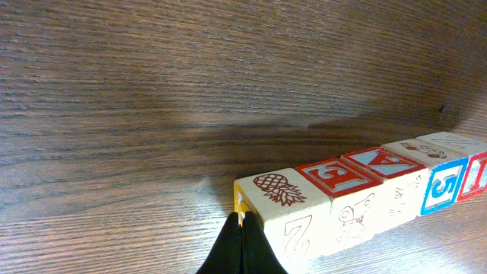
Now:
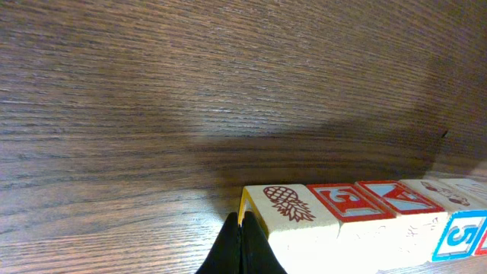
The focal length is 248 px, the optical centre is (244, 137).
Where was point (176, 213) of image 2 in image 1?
[156, 193]
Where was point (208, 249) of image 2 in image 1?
[193, 230]
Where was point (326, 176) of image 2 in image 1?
[315, 153]
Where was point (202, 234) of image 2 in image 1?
[186, 215]
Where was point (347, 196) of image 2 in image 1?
[335, 171]
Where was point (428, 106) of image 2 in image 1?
[423, 78]
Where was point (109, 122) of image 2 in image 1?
[77, 98]
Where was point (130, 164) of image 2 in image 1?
[103, 141]
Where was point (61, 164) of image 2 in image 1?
[29, 142]
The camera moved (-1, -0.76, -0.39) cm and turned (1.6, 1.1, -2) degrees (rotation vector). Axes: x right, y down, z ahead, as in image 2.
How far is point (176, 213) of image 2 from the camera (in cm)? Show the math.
Same point in image 1: (156, 193)
Lens distortion: small
Corrected for the turn = (156, 193) rotated by (-1.6, -1.1, 2) degrees = (148, 198)
Disparity in x = 148 - 176 = -28 px
Pixels from centre = 148 - 244 = -96 px
Depth = (focal length * move right - pixels from centre * move ahead) / disparity = (248 * (-1) - (-96) * (-0.39)) / (-28) = (-248 - 37.44) / (-28) = -285.44 / (-28) = 10.2 cm
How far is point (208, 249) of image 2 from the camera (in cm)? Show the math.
Same point in image 1: (193, 230)
Lens distortion: small
Corrected for the turn = (193, 230) rotated by (-1.6, -1.1, 2) degrees = (184, 236)
Disparity in x = 184 - 208 = -24 px
Pixels from centre = 184 - 244 = -60 px
Depth = (focal length * move right - pixels from centre * move ahead) / disparity = (248 * (-1) - (-60) * (-0.39)) / (-24) = (-248 - 23.4) / (-24) = -271.4 / (-24) = 11.3 cm
